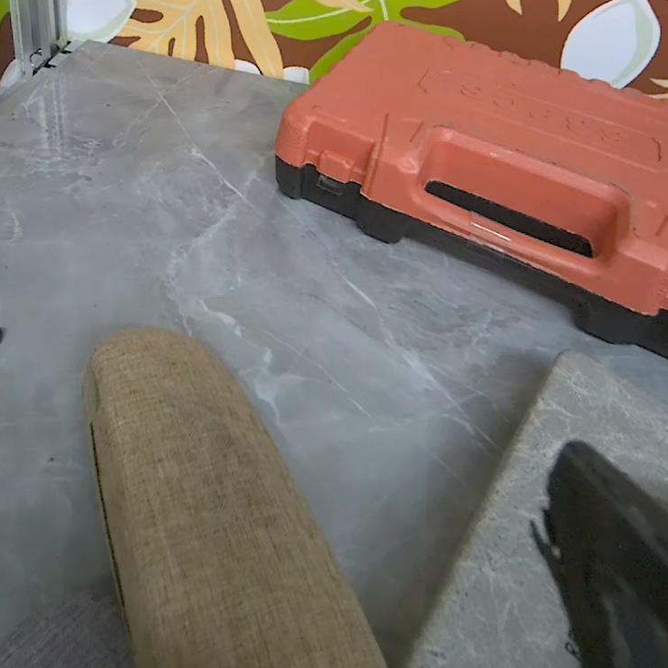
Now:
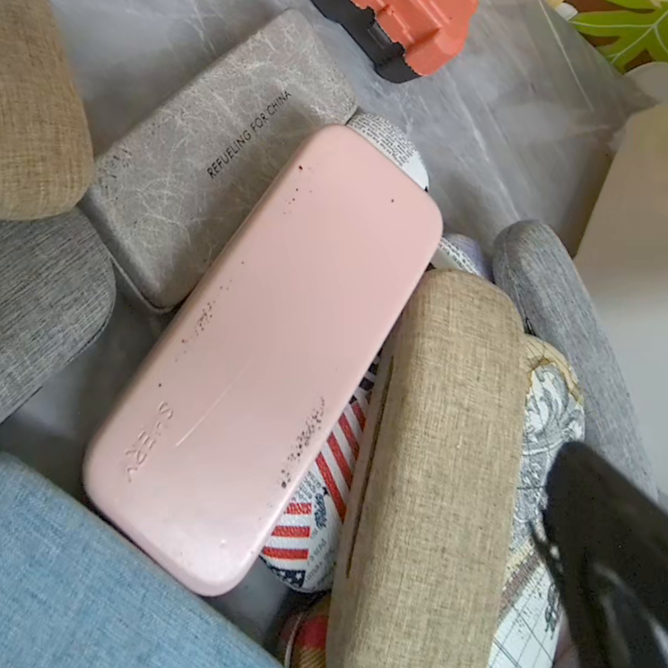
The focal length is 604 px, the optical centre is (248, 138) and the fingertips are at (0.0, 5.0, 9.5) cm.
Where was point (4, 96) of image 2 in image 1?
[253, 624]
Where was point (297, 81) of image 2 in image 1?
[624, 448]
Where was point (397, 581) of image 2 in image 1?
out of view
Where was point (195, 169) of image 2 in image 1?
[547, 653]
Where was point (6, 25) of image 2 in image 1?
[239, 512]
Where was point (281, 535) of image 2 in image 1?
out of view
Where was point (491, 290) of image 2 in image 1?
out of view
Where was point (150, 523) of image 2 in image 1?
out of view
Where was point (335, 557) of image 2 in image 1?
out of view
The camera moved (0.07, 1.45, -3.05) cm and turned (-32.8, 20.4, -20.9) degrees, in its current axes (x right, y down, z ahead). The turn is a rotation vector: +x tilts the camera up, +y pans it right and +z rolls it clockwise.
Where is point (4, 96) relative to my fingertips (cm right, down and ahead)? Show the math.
Same point in image 1: (253, 624)
Lens distortion: small, but non-square pixels can throw off triangulation
Depth ≈ 19.5 cm
Right of the camera = (x - centre x) × depth / focal length = (4 - 248) × 19.5 / 604 = -7.9 cm
Down from the camera = (y - centre y) × depth / focal length = (96 - 138) × 19.5 / 604 = -1.4 cm
Offset = (right, down, depth) - fingertips = (-7.9, -1.4, 19.5) - (0.0, 5.0, 9.5) = (-7.9, -6.4, 10.0) cm
Would closing now pinch that exact spot? no
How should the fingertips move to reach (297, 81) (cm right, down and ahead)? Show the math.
Same point in image 1: (624, 448)
Lens distortion: small, but non-square pixels can throw off triangulation
Depth ≈ 30.9 cm
Right of the camera = (x - centre x) × depth / focal length = (297 - 248) × 30.9 / 604 = 2.5 cm
Down from the camera = (y - centre y) × depth / focal length = (81 - 138) × 30.9 / 604 = -2.9 cm
Offset = (right, down, depth) - fingertips = (2.5, -2.9, 30.9) - (0.0, 5.0, 9.5) = (2.5, -7.9, 21.4) cm
Would closing now pinch that exact spot? no
